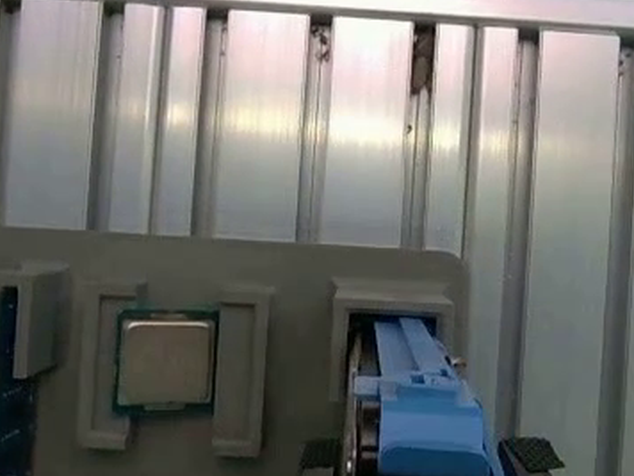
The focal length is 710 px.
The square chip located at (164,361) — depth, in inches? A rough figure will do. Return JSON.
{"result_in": 10}

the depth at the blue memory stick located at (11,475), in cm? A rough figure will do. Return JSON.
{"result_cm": 24}

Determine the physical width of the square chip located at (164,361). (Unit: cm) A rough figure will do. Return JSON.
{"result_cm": 3}

